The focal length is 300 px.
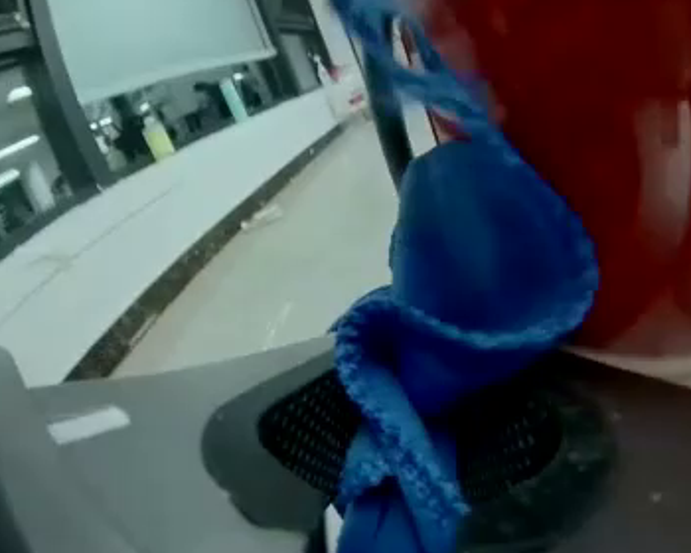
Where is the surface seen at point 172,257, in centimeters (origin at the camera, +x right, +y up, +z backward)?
(-54.8, 3.6, -94.6)

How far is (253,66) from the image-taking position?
1.739 m

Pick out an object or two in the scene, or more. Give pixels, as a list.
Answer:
- blue cloth (474,261)

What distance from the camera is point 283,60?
186.6 centimetres

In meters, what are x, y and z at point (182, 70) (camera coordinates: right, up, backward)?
(-0.907, 0.977, -1.280)

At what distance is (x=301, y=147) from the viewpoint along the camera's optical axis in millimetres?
1576

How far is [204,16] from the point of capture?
133.0 centimetres

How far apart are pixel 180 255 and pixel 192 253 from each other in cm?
4.6

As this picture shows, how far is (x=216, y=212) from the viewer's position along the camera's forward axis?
1.100 m

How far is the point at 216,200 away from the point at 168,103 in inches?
26.13

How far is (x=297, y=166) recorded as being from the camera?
60.85 inches

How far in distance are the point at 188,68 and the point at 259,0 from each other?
3.031 feet

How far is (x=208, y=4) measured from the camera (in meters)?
1.335

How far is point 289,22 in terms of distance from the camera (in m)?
1.946

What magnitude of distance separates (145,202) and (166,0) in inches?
48.23
